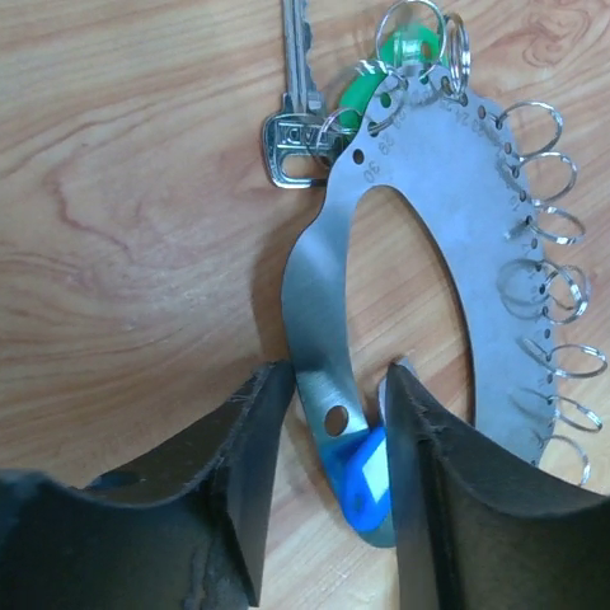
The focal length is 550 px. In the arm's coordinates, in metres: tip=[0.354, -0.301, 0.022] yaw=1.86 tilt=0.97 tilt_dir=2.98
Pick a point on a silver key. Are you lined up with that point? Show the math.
Silver key: at (291, 127)
Going straight down, the gripper lands at: (315, 370)
Offset right in the image ≈ -0.009 m
Offset up in the image ≈ 0.066 m
Image right, in the arm's axes = (cos(yaw), sin(yaw)) = (cos(1.86), sin(1.86)) = (-0.285, 0.958)
Image up, in the arm's axes = (-sin(yaw), cos(yaw)) = (-0.958, -0.285)
Move = offset right × image right + offset up × image up = -0.009 × (-0.285, 0.958) + 0.066 × (-0.958, -0.285) = (-0.061, -0.027) m
New position = tip + move = (0.354, -0.301) + (-0.061, -0.027) = (0.293, -0.328) m
Distance to move = √((-0.061)² + (-0.027)²) = 0.067 m
Lined up (within 0.02 m)? 0.067 ≥ 0.02, so no
